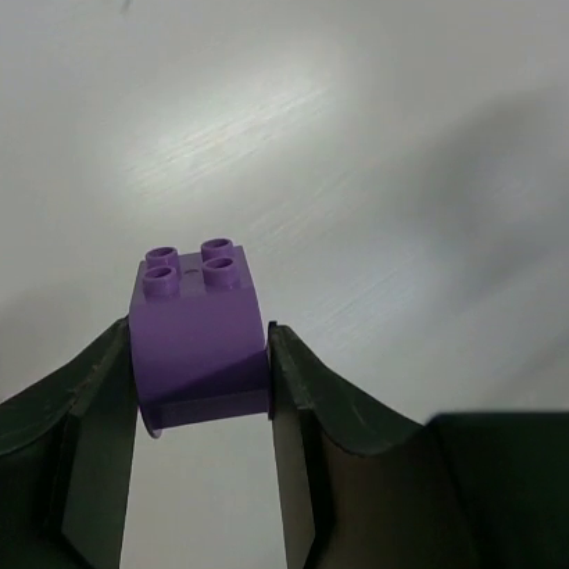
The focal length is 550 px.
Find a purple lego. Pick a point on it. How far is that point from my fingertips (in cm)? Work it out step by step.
Where the fingertips would meet: pixel (205, 336), depth ≈ 14.9 cm
Purple lego: pixel (194, 319), depth ≈ 13.5 cm
Ahead = object depth − fingertip depth = 13.5 − 14.9 = -1.4 cm
Right of the fingertips ≈ -0.2 cm
Down from the fingertips ≈ -0.6 cm
Distance = √(ahead² + right² + down²) = √((-1.4)² + (-0.2)² + (-0.6)²) = 1.5 cm
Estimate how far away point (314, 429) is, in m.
0.08
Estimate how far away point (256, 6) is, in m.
0.36
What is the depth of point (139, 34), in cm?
33.8
